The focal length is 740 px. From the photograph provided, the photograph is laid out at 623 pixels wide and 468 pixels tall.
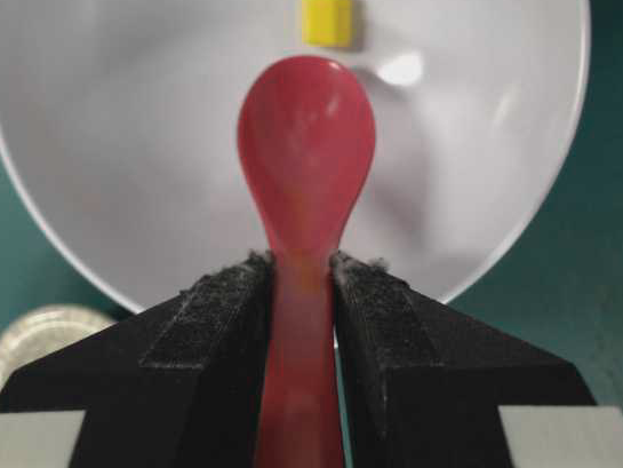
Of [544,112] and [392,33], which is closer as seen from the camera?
[544,112]

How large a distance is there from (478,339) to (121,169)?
0.513ft

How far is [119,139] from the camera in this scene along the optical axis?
0.230m

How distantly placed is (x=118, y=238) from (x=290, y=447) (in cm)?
10.1

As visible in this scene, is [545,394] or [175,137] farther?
[175,137]

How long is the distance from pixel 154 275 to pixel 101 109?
0.056 m

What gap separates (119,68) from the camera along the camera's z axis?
232 millimetres

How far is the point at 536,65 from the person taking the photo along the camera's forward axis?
190mm

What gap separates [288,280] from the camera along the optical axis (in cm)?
16.1

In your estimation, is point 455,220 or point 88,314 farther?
point 88,314

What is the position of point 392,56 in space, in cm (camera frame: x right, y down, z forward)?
(2.6, -5.6, 23.5)

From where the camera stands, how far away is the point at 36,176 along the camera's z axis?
0.205 metres

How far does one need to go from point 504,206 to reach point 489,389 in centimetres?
11.3

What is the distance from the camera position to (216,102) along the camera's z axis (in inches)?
9.66

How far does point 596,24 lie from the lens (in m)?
0.238

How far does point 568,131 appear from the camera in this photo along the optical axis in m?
0.174

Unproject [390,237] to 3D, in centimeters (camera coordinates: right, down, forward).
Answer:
(2.4, 0.1, 22.3)
